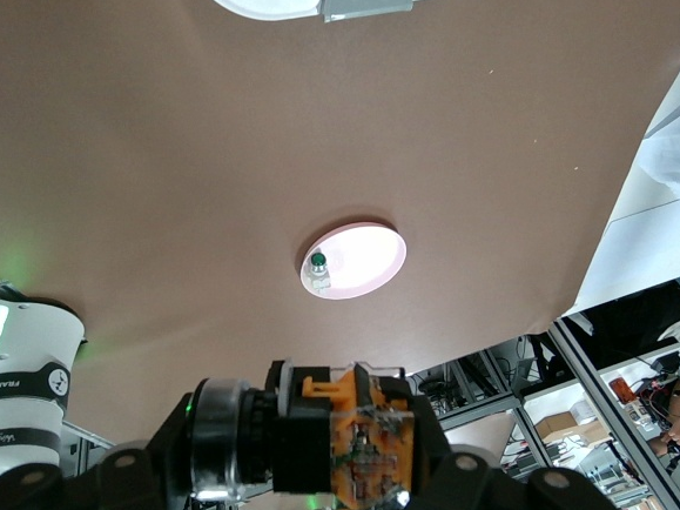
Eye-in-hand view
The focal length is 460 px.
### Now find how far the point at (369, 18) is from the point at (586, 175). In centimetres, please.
~51.0 cm

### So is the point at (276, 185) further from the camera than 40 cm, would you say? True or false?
true

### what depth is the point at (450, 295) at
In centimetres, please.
~96.5 cm

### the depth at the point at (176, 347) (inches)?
~32.8 in

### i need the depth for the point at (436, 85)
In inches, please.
~22.2 in

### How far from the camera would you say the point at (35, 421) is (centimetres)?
~56.1 cm

